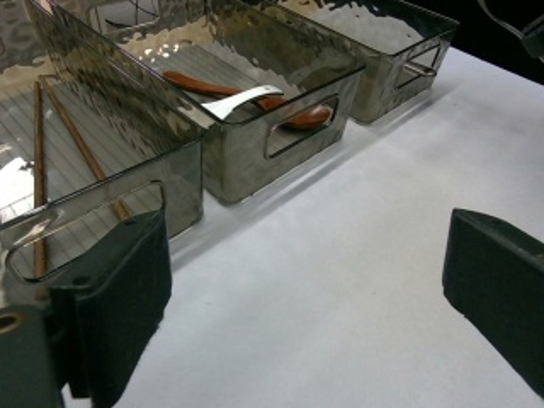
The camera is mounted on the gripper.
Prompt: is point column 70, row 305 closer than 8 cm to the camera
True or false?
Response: true

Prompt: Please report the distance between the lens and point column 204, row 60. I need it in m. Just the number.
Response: 0.440

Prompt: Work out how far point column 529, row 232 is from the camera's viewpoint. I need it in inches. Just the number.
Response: 11.9

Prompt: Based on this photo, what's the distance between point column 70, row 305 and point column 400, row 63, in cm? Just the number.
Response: 35.8

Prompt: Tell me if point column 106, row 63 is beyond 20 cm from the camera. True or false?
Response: true

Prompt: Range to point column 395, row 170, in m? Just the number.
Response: 0.339

